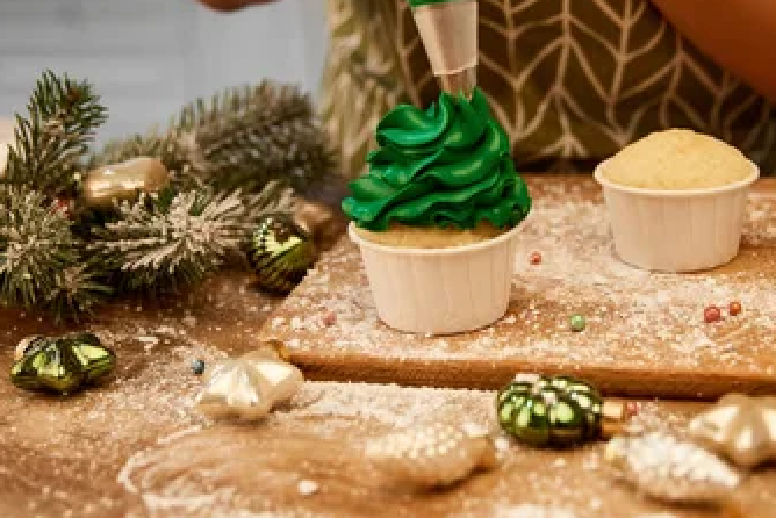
Prompt: Is the green frosting swirl more than 1 in wide, edge to edge?
Response: Yes

Prompt: For a 6 in opening, is the frosted cupcake seen at column 440, row 217 narrow enough?
Response: Yes

Prompt: Actual length of the gold christmas ornament seen at column 672, row 470, please. Round it.
Response: About 2 in

